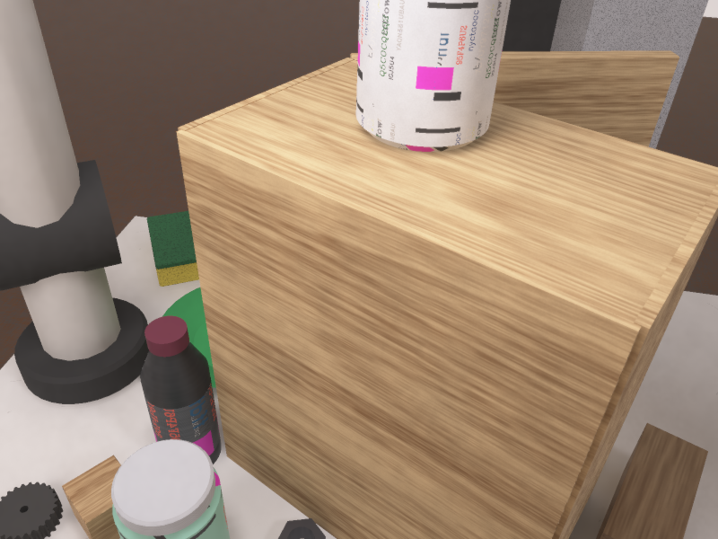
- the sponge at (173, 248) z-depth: 28.5 inches
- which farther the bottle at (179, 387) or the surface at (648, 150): the bottle at (179, 387)
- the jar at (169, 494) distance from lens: 15.6 inches
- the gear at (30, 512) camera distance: 18.7 inches
